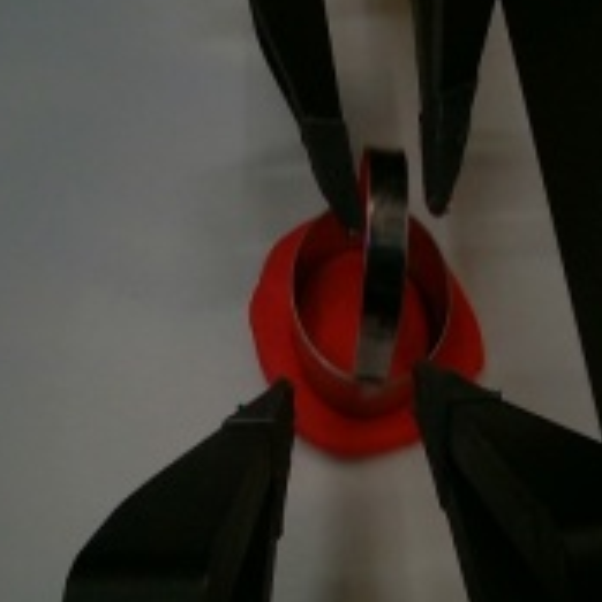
<question>For this image, determine the depth of the spot at (486, 531). (Unit: cm) Digits only.</question>
<answer>11.2</answer>
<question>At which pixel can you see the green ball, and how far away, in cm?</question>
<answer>Not in this picture.</answer>
<question>I'm wondering how far the spot at (88, 105) is from the dough at (313, 385). (Unit: cm) Digits only.</question>
<answer>14.8</answer>
